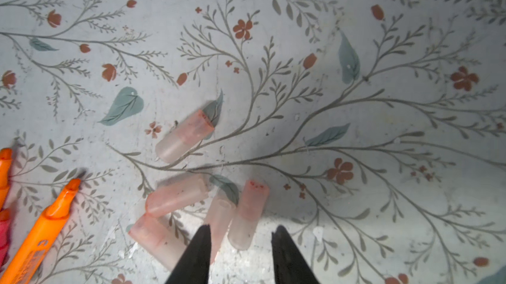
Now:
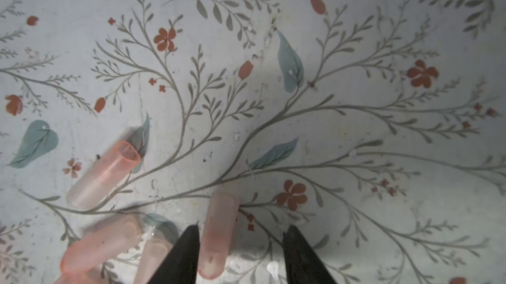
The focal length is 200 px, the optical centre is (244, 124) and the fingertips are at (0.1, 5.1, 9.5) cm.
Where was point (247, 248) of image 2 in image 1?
[297, 213]
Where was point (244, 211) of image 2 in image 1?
[298, 181]
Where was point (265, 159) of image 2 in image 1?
[320, 138]
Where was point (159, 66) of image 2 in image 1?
[235, 51]
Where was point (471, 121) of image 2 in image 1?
[505, 123]
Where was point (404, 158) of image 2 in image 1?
[442, 149]
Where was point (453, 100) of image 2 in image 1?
[489, 103]
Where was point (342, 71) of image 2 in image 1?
[394, 70]
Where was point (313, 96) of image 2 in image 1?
[367, 88]
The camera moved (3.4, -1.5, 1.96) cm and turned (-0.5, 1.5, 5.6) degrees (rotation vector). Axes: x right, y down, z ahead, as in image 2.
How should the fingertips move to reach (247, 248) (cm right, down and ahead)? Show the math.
In image 1: (297, 213)
Lens distortion: small
Without the rotation = (297, 213) rotated by (0.5, -1.5, -5.6) degrees = (299, 205)
Disparity in x = 299 - 247 = 52 px
Pixels from centre = 299 - 244 = 55 px
Depth = (focal length × move right - pixels from centre × move ahead) / disparity = (200 × 3.4 - 55 × 1.96) / 52 = (680 - 107.8) / 52 = 572.2 / 52 = 11.0 cm
Right of the camera ≈ 0.2 cm
Down from the camera ≈ 6.4 cm
From the fingertips = (right, down, depth) - fingertips = (0.2, 6.4, 11.0) - (0.1, 5.1, 9.5) = (0.1, 1.3, 1.5) cm
Between the fingers? no
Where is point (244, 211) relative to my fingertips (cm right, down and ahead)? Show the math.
In image 1: (298, 181)
Lens distortion: small
Without the rotation = (298, 181) rotated by (0.5, -1.5, -5.6) degrees = (297, 173)
Disparity in x = 297 - 244 = 53 px
Pixels from centre = 297 - 244 = 53 px
Depth = (focal length × move right - pixels from centre × move ahead) / disparity = (200 × 3.4 - 53 × 1.96) / 53 = (680 - 103.88) / 53 = 576.12 / 53 = 10.9 cm
Right of the camera ≈ 0.0 cm
Down from the camera ≈ 4.4 cm
From the fingertips = (right, down, depth) - fingertips = (0.0, 4.4, 10.9) - (0.1, 5.1, 9.5) = (-0.1, -0.7, 1.4) cm
Between the fingers? no
